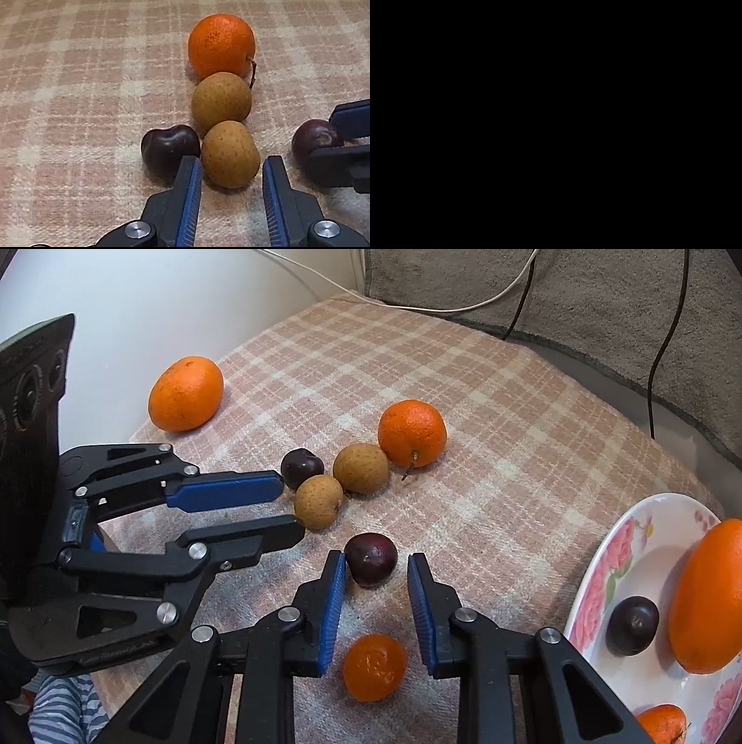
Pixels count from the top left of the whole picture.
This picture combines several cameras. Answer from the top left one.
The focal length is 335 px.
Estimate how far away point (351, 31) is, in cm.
22.4
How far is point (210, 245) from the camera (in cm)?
11.9
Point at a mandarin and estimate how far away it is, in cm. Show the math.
Pixel: (221, 46)
Edge pixels: (187, 47), (255, 44)
Span in the image = √((255 - 187)² + (47 - 44)²) = 68 px
True span ≈ 3.5 cm
Depth = focal length × true span / span in the image = 335 × 3.5 / 68 = 17.2 cm
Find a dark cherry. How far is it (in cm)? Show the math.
Pixel: (169, 154)
Edge pixels: (147, 170), (190, 126)
Span in the image = √((190 - 147)² + (170 - 126)²) = 62 px
True span ≈ 2.6 cm
Depth = focal length × true span / span in the image = 335 × 2.6 / 62 = 14.0 cm
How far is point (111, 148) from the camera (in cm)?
14.4
